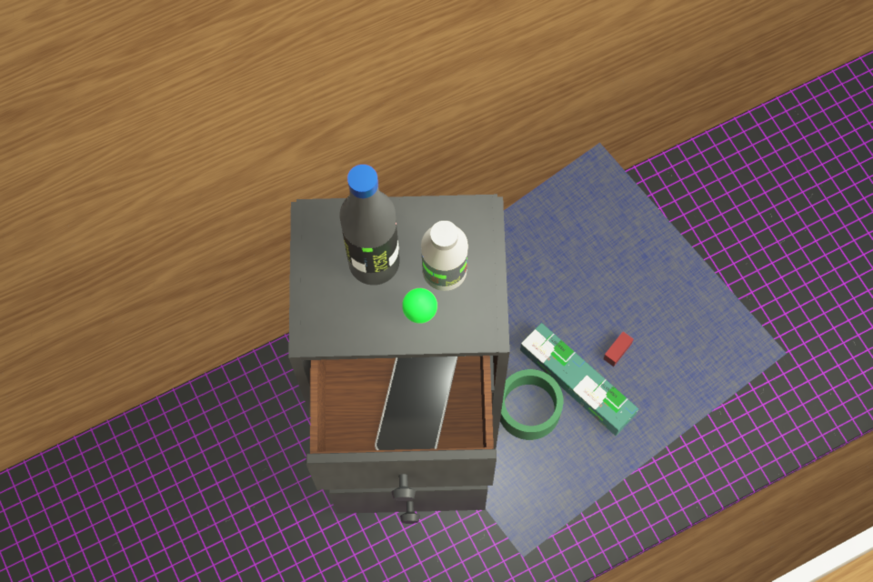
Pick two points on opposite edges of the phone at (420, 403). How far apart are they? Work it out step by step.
Real size ≈ 7.4 cm
Edge pixels: (386, 396), (445, 409)
Size in the image = √((445 − 386)² + (409 − 396)²) = 60 px
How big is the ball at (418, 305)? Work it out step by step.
Real size ≈ 3.9 cm
Edge pixels: (407, 293), (431, 318)
Size in the image = √((431 − 407)² + (318 − 293)²) = 35 px
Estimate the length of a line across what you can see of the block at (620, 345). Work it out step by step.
Real size ≈ 5.3 cm
Edge pixels: (607, 362), (629, 335)
Size in the image = √((629 − 607)² + (362 − 335)²) = 35 px
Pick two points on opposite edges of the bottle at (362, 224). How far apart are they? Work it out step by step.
Real size ≈ 5.8 cm
Edge pixels: (342, 227), (396, 221)
Size in the image = √((396 − 342)² + (227 − 221)²) = 54 px
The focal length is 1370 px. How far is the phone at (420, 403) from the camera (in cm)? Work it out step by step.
Distance from the camera = focal length × real size / size in the image = 1370 × 7.4 / 60 = 169.0 cm
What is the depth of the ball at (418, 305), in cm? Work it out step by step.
Distance from the camera = focal length × real size / size in the image = 1370 × 3.9 / 35 = 152.7 cm
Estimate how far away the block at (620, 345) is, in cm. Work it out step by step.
Distance from the camera = focal length × real size / size in the image = 1370 × 5.3 / 35 = 207.5 cm
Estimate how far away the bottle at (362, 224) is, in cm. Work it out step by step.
Distance from the camera = focal length × real size / size in the image = 1370 × 5.8 / 54 = 147.1 cm
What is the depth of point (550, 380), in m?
2.002
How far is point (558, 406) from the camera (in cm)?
198.9
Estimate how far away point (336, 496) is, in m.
1.860
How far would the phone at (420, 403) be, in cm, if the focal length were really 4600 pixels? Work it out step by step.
Distance from the camera = focal length × real size / size in the image = 4600 × 7.4 / 60 = 567.3 cm
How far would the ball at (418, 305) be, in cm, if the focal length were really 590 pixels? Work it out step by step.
Distance from the camera = focal length × real size / size in the image = 590 × 3.9 / 35 = 65.7 cm
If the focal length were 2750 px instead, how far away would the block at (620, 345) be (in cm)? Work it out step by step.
Distance from the camera = focal length × real size / size in the image = 2750 × 5.3 / 35 = 416.4 cm
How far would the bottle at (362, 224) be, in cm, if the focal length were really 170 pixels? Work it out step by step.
Distance from the camera = focal length × real size / size in the image = 170 × 5.8 / 54 = 18.3 cm
